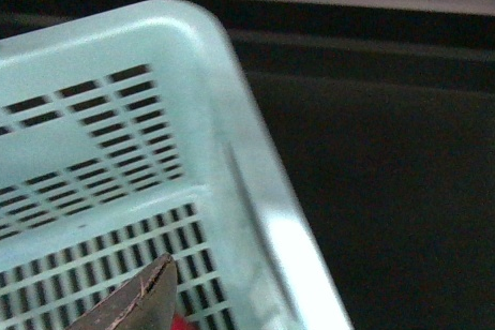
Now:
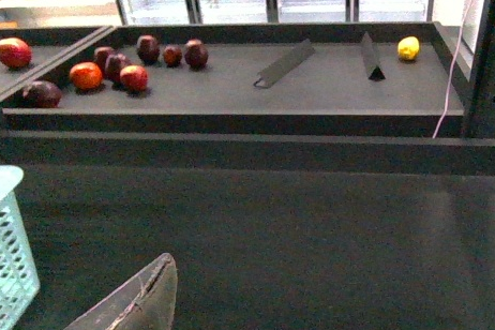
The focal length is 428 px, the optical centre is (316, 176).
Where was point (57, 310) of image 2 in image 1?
hidden
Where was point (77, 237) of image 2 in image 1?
hidden
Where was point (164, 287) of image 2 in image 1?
on the gripper
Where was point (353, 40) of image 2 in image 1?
out of view
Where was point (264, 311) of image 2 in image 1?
hidden
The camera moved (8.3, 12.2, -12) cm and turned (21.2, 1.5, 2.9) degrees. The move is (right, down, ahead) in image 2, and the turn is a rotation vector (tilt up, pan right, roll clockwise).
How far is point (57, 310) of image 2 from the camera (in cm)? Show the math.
In image 1: hidden, so can't triangulate
Estimated depth ≈ 57.2 cm
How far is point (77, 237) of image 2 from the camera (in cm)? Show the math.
In image 1: hidden, so can't triangulate
Estimated depth ≈ 70.8 cm
